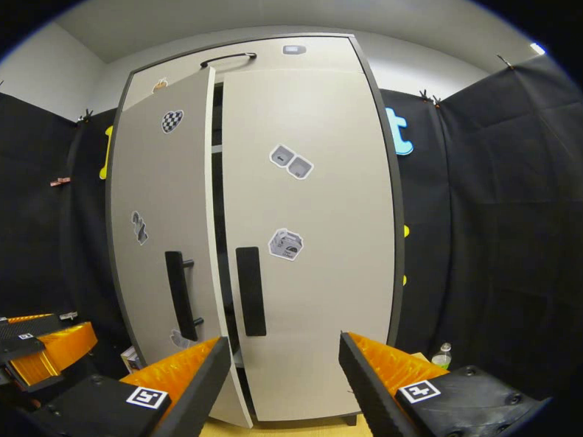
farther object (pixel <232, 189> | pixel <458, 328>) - Pixel <458, 328>
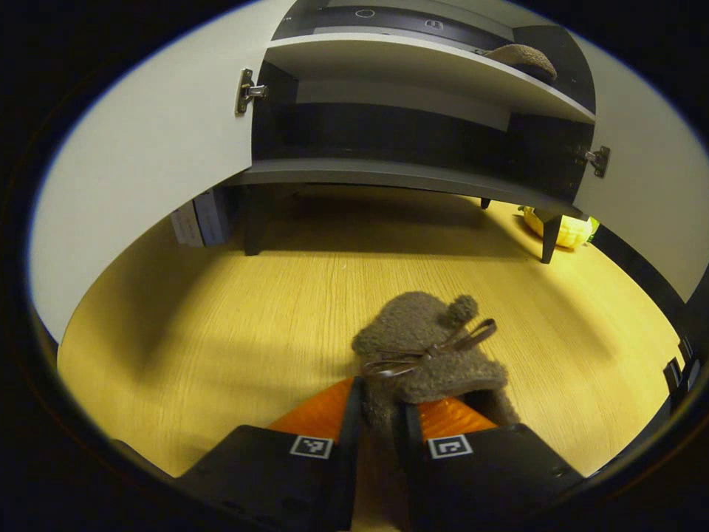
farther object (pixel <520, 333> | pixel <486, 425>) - Pixel <520, 333>
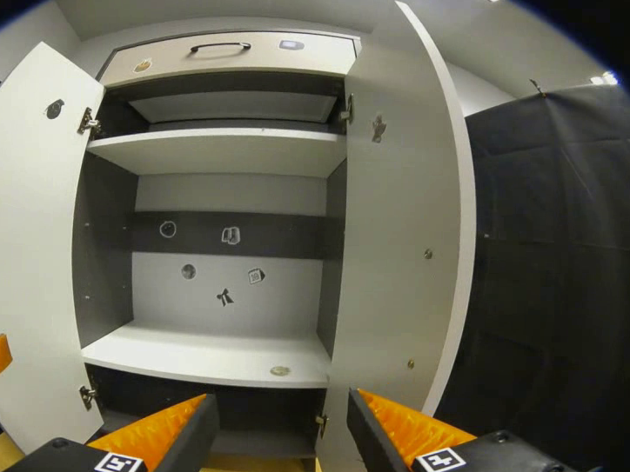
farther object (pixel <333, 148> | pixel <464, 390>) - Pixel <464, 390>
